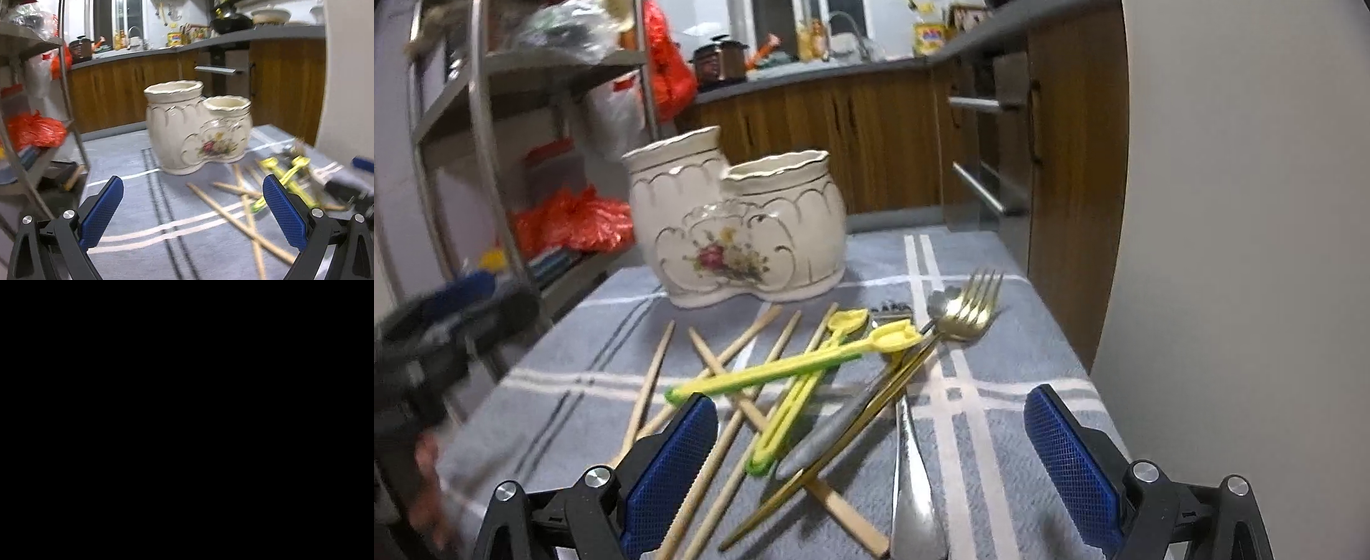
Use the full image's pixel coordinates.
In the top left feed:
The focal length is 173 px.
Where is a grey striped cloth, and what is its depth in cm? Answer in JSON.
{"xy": [138, 198], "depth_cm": 21.9}
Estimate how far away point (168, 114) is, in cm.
22.2
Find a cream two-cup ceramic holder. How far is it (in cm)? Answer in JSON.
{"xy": [198, 129], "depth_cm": 23.8}
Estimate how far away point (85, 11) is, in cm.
139.7
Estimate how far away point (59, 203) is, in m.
0.504
